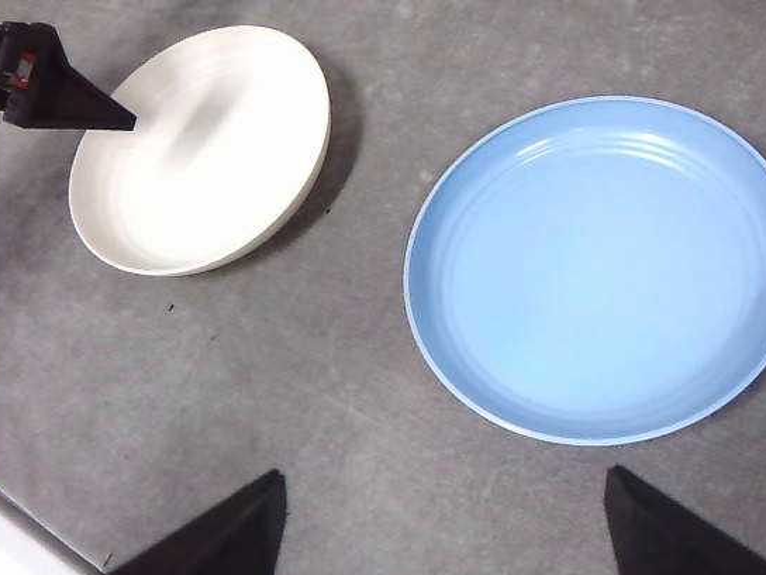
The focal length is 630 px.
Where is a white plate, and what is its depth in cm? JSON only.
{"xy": [196, 157], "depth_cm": 46.0}
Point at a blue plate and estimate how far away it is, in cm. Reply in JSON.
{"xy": [603, 267], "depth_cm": 34.6}
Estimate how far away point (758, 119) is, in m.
0.359
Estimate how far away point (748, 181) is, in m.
0.326
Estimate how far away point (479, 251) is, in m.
0.367
